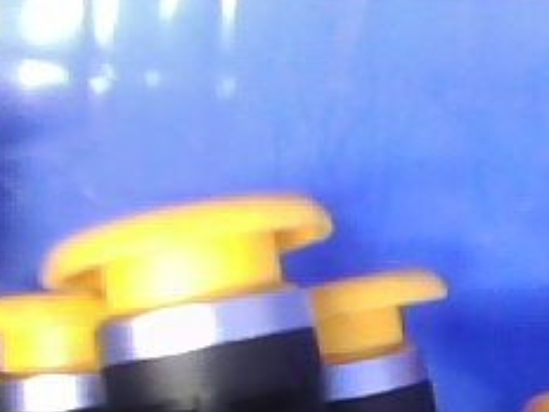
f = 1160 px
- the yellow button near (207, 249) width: 0.4 in.
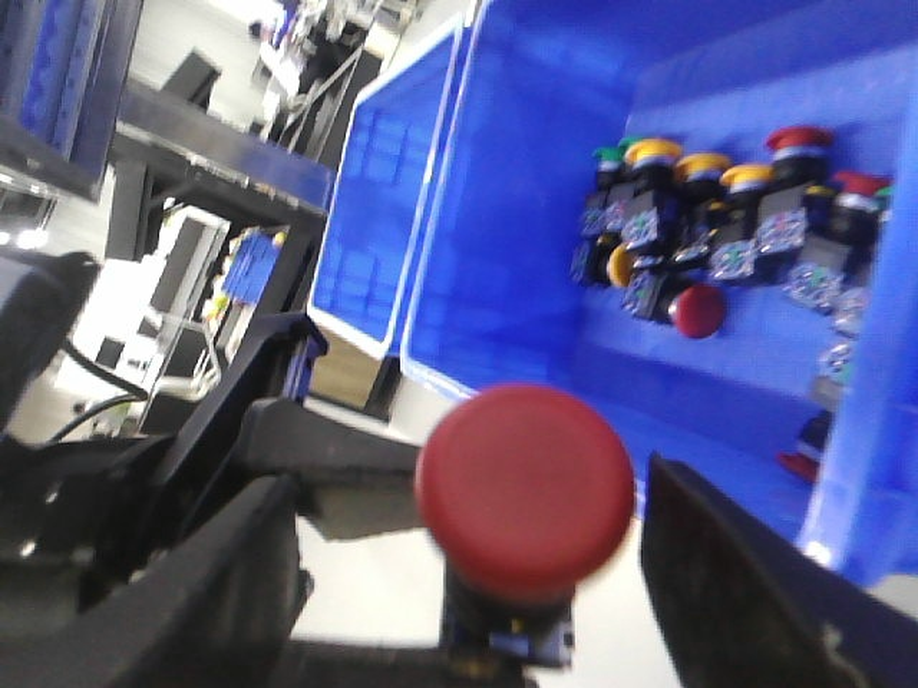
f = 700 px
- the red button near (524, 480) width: 1.3 in.
